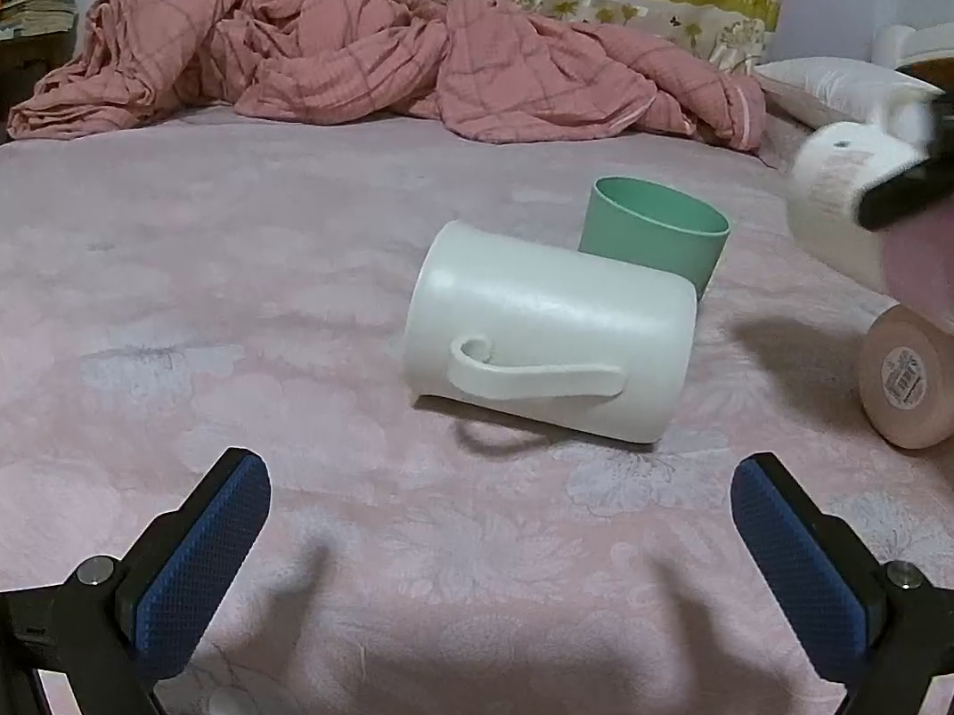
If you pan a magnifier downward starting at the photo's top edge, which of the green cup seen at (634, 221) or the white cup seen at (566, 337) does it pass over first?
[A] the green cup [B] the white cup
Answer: A
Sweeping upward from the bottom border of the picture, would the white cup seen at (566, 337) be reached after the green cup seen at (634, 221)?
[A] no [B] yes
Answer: A
